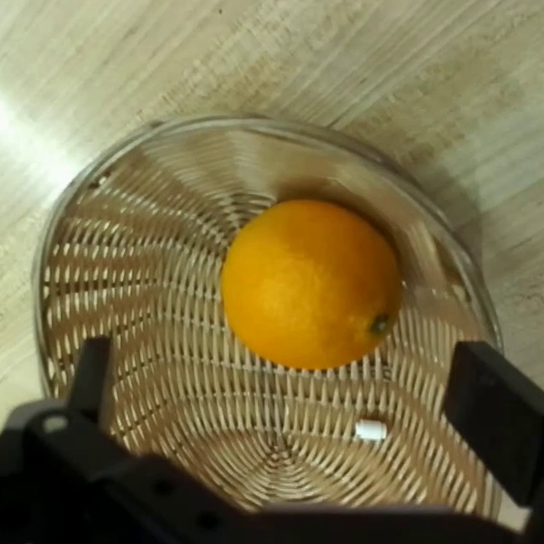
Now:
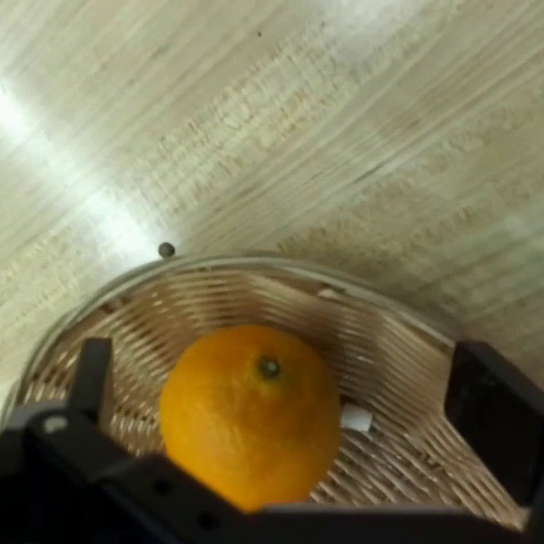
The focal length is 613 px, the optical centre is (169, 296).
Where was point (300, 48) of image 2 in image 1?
[257, 21]
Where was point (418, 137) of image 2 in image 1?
[366, 93]
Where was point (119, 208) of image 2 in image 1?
hidden
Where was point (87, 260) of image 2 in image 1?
hidden
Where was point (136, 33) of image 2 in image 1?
[107, 16]
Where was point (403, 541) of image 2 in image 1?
on the gripper
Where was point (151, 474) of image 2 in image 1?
on the gripper
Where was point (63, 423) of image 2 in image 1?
on the gripper
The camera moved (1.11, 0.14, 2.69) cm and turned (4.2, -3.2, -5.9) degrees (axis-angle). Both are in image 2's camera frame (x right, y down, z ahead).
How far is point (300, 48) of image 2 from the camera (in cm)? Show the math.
Match in image 1: (257, 21)
Lens distortion: small
Corrected for the turn = (257, 21) rotated by (-4.2, 3.2, 5.9) degrees = (314, 83)
Shift in y = 83 - 48 = 35 px
Pixels from centre = 83 - 296 = -213 px
Depth = (focal length * move down - pixels from centre * move ahead) / shift = (613 * 0.14 - (-213) * 2.69) / 35 = (85.82 - (-572.97)) / 35 = 658.79 / 35 = 18.8 cm
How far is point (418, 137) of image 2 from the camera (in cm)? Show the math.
Match in image 1: (366, 93)
Lens distortion: small
Corrected for the turn = (366, 93) rotated by (-4.2, 3.2, 5.9) degrees = (418, 161)
Shift in y = 161 - 137 = 24 px
Pixels from centre = 161 - 296 = -135 px
Depth = (focal length * move down - pixels from centre * move ahead) / shift = (613 * 0.14 - (-135) * 2.69) / 24 = (85.82 - (-363.15)) / 24 = 448.97 / 24 = 18.7 cm
